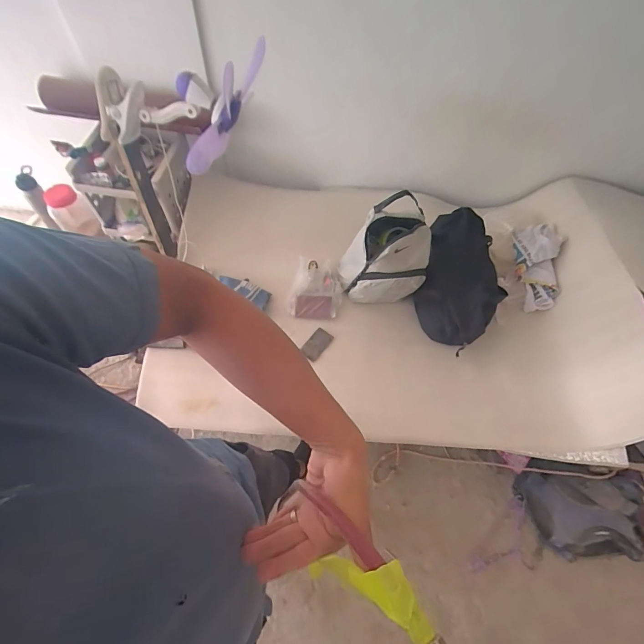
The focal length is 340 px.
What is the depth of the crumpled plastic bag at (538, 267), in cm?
117.5
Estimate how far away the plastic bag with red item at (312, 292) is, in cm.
118.6
